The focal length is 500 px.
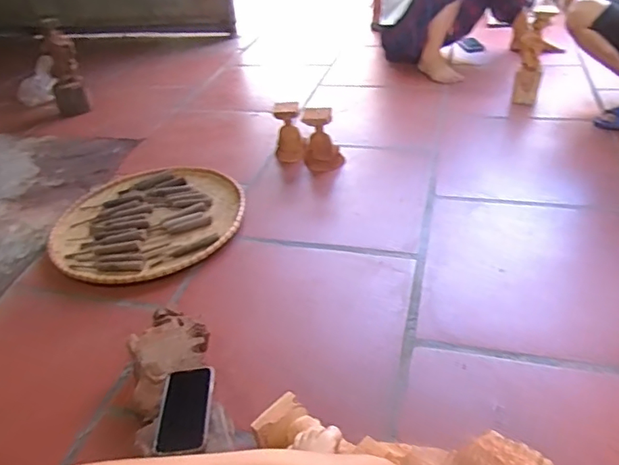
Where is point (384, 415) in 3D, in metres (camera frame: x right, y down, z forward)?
(0.129, 0.317, 0.874)

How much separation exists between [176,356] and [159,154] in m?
0.967

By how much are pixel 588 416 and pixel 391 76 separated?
5.087 ft

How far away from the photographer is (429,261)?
1.140 meters

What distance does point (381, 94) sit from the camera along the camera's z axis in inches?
79.08

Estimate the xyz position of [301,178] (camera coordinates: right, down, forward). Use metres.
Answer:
(-0.023, -0.161, 1.488)

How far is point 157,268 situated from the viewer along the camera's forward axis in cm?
118.5

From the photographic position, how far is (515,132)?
1654 millimetres

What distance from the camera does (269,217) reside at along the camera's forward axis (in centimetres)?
130.8

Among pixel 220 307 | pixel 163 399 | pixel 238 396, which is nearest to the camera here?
pixel 163 399

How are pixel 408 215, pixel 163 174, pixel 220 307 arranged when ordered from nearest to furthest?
pixel 220 307, pixel 408 215, pixel 163 174

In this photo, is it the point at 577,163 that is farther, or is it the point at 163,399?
the point at 577,163

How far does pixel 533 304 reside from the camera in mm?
1010

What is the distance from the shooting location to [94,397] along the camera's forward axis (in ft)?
3.360

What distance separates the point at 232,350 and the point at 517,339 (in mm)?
556

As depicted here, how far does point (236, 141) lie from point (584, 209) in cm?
114.9

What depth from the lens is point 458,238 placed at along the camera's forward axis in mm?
1189

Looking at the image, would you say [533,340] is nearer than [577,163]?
Yes

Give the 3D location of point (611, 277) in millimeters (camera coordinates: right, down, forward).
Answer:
(621, 92, 1036)

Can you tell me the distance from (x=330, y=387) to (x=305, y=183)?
2.260 ft

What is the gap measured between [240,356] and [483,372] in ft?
1.520

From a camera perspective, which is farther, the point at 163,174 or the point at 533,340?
the point at 163,174

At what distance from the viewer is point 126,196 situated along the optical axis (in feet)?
4.769
